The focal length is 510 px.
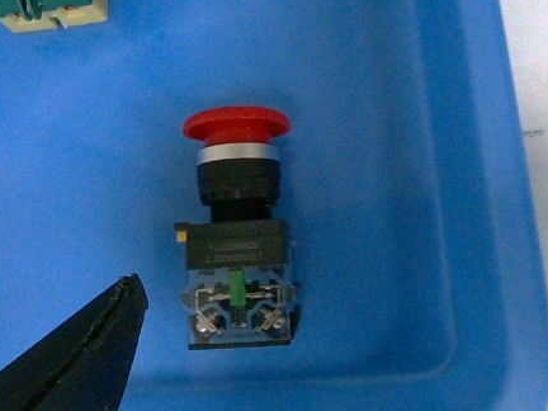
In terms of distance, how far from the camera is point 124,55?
213 millimetres

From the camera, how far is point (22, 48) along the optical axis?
22.1 cm

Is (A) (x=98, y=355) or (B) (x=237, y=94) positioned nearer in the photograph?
(A) (x=98, y=355)

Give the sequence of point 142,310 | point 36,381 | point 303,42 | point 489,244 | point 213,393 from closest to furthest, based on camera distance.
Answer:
point 36,381
point 142,310
point 489,244
point 213,393
point 303,42

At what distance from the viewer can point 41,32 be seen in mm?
221

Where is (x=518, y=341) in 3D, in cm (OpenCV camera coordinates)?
(7.3, 4.0, 14.9)

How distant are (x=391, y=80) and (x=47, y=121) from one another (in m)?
0.143

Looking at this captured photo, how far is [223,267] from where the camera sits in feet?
0.527

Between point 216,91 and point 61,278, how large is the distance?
95mm

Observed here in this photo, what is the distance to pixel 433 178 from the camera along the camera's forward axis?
7.35 inches

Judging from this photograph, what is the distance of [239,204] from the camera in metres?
0.165

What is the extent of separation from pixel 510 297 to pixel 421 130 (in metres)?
0.070

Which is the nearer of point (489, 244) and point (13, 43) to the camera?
point (489, 244)

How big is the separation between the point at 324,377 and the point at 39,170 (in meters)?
0.140

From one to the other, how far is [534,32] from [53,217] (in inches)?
8.10

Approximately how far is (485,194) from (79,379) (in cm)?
13.0

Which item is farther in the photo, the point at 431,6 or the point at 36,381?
the point at 431,6

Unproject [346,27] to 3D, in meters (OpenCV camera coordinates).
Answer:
(0.030, -0.073, 0.201)

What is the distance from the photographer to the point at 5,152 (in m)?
0.215

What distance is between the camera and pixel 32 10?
19.5cm

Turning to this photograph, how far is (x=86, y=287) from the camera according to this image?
0.657ft

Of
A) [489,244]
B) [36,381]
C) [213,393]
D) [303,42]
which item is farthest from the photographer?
[303,42]

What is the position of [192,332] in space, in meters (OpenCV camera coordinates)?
(-0.025, 0.039, 0.160)
